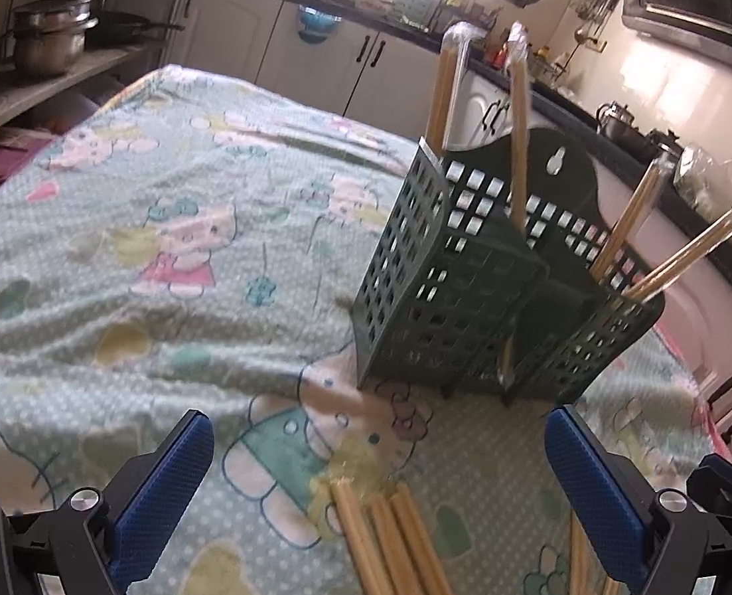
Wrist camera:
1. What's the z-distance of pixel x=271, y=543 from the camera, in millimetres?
142 millimetres or so.
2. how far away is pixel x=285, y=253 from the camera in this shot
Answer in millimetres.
Looks like 289 millimetres.
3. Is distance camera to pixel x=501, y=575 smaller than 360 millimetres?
yes
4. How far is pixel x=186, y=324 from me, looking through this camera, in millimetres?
Estimated at 208 millimetres.
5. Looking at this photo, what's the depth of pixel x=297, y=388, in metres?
About 0.206 metres.
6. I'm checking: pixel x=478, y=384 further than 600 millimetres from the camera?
no
